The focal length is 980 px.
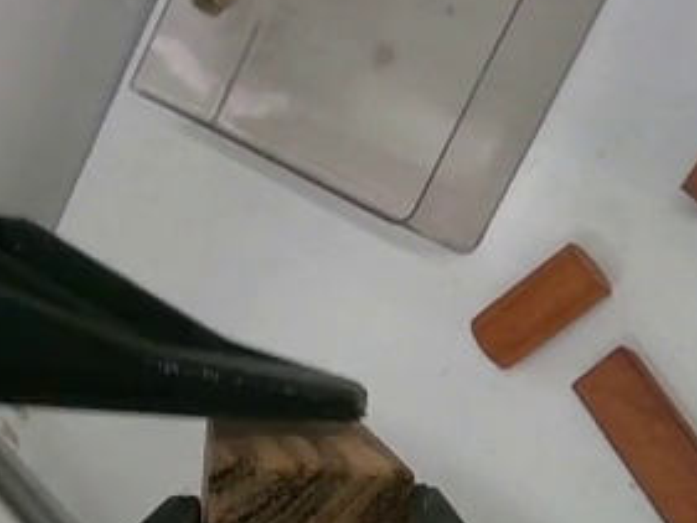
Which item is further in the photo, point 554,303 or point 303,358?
point 303,358

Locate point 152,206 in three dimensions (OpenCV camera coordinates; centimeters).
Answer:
(-12.9, -3.4, 65.1)

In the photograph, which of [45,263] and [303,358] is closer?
[45,263]

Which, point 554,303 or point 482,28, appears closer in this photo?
point 554,303

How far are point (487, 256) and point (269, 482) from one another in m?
0.36

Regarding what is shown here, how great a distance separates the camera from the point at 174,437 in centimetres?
58.8

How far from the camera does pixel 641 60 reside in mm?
462

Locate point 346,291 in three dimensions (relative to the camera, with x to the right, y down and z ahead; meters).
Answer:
(-0.001, 0.017, 0.535)

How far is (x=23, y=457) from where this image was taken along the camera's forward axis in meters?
0.68

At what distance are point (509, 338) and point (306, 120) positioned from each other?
20.8 centimetres

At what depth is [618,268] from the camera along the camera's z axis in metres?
0.44

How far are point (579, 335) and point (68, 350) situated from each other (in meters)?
0.34

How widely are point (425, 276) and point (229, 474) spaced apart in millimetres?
376

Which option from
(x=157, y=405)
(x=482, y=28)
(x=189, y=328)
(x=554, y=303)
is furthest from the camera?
(x=482, y=28)

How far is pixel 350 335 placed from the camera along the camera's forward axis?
0.53 meters

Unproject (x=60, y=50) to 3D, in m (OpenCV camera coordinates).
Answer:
(-0.214, -0.155, 0.748)

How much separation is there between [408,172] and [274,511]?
40.4 centimetres

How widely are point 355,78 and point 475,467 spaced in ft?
0.77

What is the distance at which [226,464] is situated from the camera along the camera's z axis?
5.32 inches

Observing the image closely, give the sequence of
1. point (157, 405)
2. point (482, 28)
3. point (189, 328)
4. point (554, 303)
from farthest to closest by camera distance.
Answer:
point (482, 28) → point (554, 303) → point (189, 328) → point (157, 405)

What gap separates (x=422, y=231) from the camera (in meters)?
0.46

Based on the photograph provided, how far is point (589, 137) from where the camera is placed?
18.45 inches

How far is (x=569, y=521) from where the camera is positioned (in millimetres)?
425
